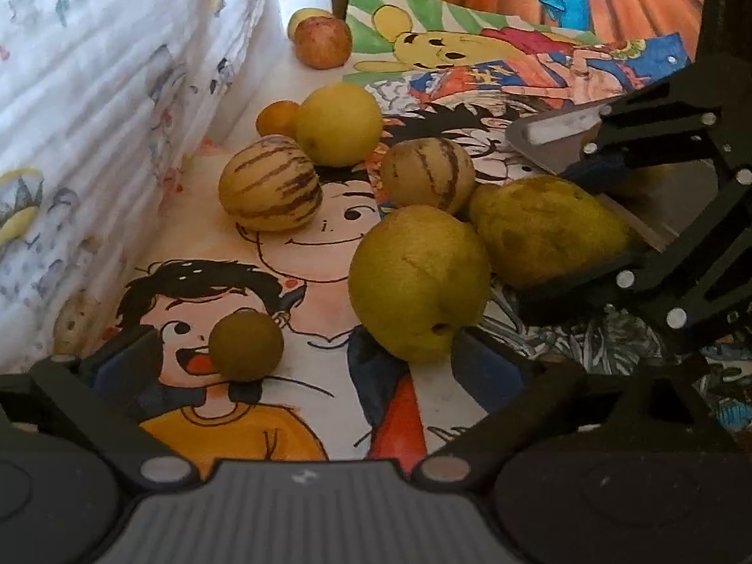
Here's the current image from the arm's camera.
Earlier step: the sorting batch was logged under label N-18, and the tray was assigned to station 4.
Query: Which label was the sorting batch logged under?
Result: Label N-18
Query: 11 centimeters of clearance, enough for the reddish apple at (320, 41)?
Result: yes
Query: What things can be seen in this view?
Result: There are several round fruits, two of them striped, on cartoon pictures, with a white printed cloth to the left and black gripper parts around the edges.
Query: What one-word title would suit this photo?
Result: Fruit
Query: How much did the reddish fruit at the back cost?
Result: The photo can't show what the fruit cost.
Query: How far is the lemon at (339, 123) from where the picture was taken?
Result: It's roughly 29.2 centimeters from the lens.
